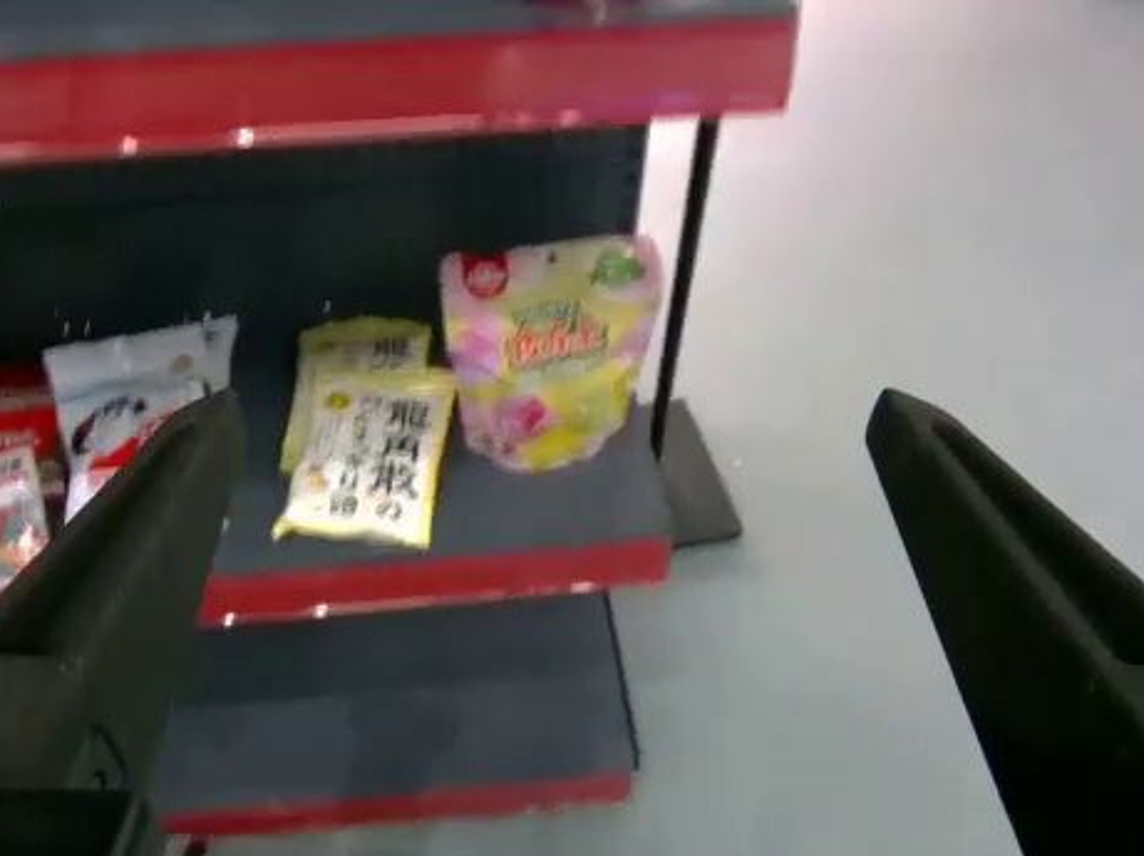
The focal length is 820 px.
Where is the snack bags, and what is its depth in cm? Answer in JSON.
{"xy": [368, 460], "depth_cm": 71.5}
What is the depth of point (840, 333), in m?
1.586
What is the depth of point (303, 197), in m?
0.745
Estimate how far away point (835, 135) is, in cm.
196.2
